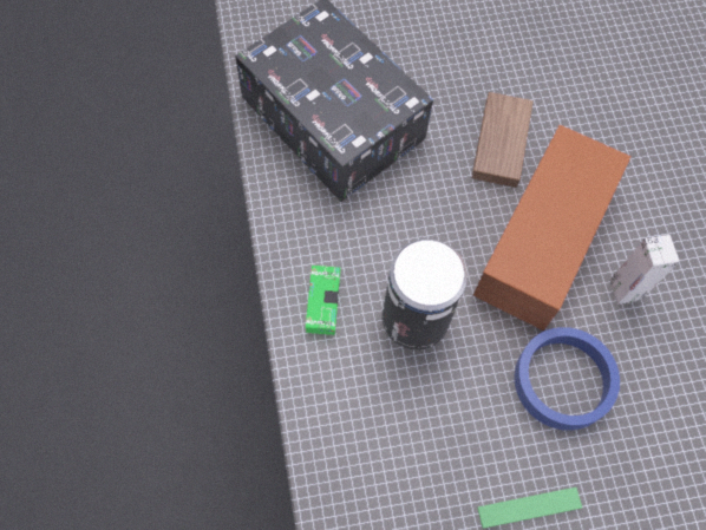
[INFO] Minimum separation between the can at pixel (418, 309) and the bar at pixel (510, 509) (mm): 152
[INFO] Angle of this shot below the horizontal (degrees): 67
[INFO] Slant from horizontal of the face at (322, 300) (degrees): 0
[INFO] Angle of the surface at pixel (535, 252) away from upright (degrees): 90
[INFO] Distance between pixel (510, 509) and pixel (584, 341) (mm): 171
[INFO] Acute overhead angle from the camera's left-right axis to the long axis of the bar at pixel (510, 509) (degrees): 11
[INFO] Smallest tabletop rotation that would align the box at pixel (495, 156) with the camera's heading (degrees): 9
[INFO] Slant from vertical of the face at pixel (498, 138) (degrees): 90
